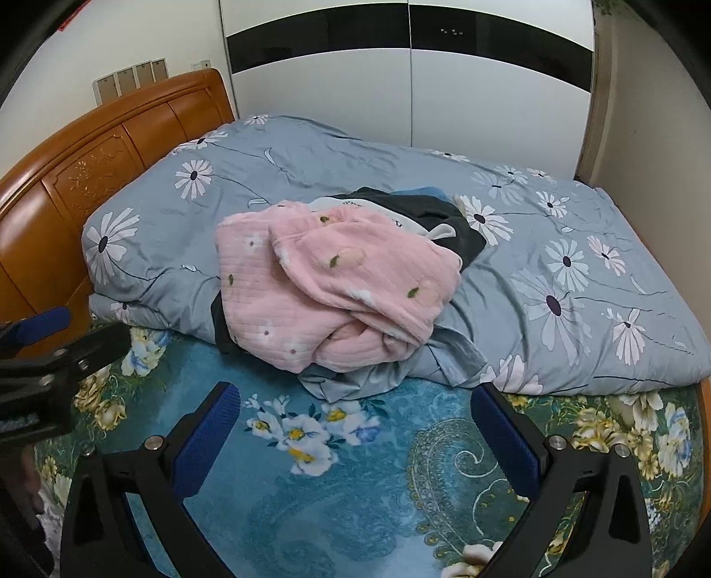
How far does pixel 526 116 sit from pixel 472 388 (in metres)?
1.417

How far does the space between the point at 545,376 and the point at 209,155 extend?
1113 millimetres

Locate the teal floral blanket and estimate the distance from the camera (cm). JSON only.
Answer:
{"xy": [337, 497], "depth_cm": 32.8}

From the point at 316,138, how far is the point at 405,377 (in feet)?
3.500

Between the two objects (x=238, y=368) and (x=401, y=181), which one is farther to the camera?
(x=401, y=181)

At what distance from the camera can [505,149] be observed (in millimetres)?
1139

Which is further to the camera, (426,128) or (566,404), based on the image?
(426,128)

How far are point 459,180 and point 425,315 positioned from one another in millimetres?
741

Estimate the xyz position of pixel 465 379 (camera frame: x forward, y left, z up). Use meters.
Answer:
(0.404, -0.179, -0.121)

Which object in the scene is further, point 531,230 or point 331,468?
point 531,230

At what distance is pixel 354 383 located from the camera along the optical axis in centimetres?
40.6

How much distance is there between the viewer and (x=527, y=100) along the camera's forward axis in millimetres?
879

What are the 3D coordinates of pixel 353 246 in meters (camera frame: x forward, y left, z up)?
(0.373, 0.000, 0.079)

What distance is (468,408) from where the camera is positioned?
39.8 centimetres

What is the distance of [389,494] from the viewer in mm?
324

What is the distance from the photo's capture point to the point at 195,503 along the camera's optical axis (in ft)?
1.026

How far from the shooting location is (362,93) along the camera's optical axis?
44.15 inches

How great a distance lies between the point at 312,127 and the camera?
1067 mm
